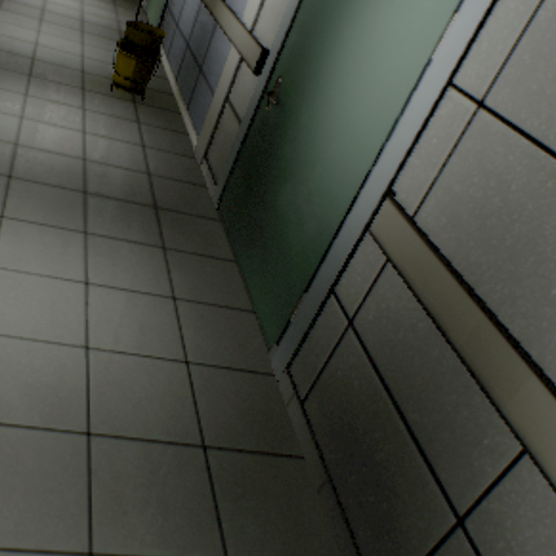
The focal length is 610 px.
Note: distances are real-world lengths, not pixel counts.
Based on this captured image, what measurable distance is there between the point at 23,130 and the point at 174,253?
5.44ft

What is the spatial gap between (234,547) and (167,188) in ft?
9.11

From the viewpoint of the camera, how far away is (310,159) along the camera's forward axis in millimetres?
3282

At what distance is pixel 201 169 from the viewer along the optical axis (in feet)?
16.2

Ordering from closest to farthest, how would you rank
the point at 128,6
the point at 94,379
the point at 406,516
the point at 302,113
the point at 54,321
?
the point at 406,516 → the point at 94,379 → the point at 54,321 → the point at 302,113 → the point at 128,6

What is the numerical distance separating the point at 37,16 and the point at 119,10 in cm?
192

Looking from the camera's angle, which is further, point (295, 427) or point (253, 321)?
point (253, 321)

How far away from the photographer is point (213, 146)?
15.9ft

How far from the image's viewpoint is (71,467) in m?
2.25

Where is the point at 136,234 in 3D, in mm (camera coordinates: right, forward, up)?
(-907, 3762, 281)

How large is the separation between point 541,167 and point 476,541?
44.0 inches

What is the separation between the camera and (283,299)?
329 cm

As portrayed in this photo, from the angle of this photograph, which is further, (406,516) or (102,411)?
(102,411)

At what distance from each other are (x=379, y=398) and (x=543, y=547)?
0.79 m

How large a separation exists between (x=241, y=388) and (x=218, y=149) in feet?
7.49

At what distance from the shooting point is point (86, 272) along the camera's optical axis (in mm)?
3240

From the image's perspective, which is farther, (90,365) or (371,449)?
(90,365)

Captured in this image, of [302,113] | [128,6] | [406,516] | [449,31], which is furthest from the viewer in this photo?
[128,6]

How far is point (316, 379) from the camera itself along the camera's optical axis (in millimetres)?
2902

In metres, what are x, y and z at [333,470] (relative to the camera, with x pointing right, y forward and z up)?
(0.20, 2.67, -0.79)

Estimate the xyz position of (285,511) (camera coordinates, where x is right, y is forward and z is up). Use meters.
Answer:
(0.01, 2.56, -0.93)

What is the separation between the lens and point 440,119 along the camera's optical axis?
2430mm

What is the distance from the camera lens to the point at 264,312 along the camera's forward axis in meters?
3.47
